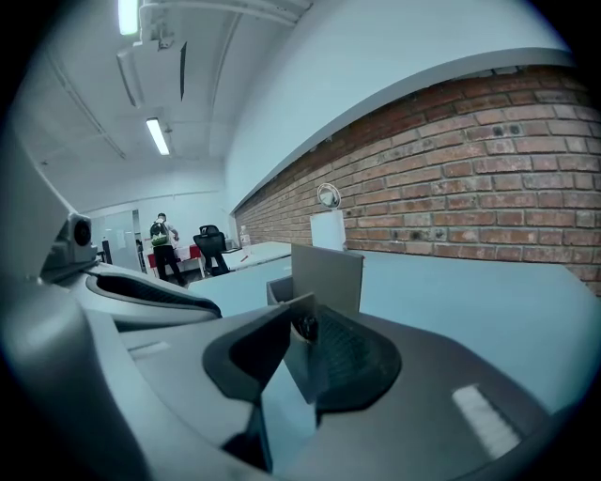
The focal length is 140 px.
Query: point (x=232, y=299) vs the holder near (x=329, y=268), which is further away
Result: Point (x=232, y=299)
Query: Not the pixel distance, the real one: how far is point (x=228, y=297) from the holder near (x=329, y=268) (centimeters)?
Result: Roughly 38.1 centimeters
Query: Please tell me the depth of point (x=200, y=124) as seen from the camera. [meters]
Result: Roughly 1.932 meters
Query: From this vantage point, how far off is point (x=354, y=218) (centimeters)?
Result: Roughly 70.6 centimeters
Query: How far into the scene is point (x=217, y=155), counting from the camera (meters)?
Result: Roughly 3.208 meters
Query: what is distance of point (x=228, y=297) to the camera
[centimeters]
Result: Roughly 39.3 centimeters
